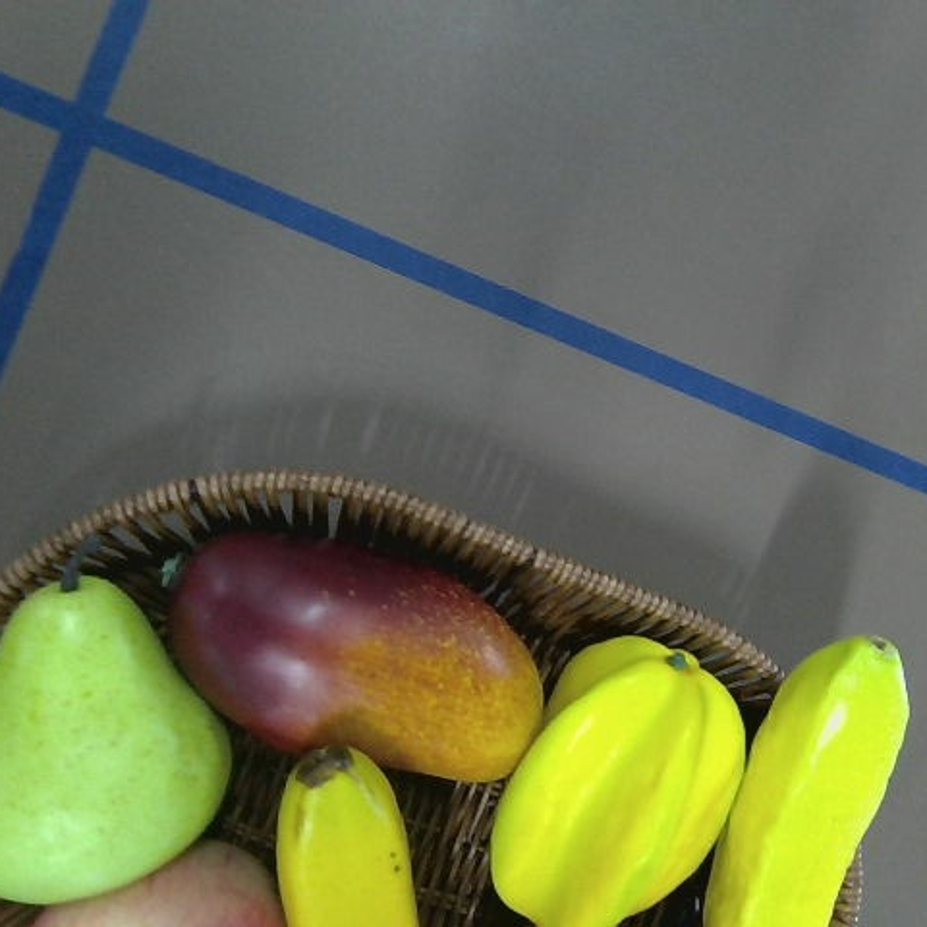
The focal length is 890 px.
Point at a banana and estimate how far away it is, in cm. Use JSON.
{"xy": [344, 854], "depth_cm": 23.2}
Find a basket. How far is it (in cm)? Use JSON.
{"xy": [559, 603], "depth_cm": 28.1}
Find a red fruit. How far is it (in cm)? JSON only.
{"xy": [317, 642], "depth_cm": 24.7}
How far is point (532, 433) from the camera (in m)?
0.322
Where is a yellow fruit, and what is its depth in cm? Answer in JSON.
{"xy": [615, 802], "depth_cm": 25.3}
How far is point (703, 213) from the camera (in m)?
0.321
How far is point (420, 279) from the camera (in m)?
0.308
